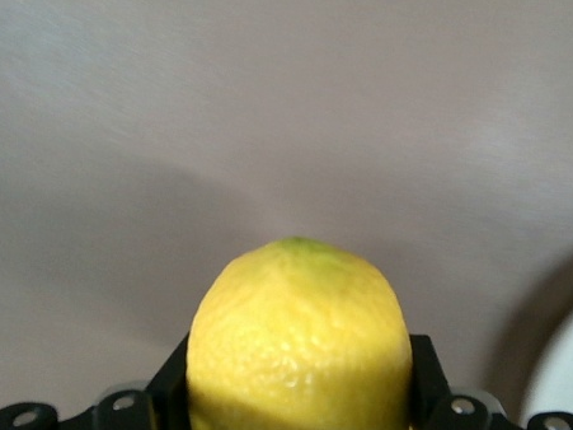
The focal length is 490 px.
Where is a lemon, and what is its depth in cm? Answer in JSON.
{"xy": [300, 364], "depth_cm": 10.9}
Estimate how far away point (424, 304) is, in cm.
24.5
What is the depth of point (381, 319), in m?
0.120
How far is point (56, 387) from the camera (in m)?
0.227
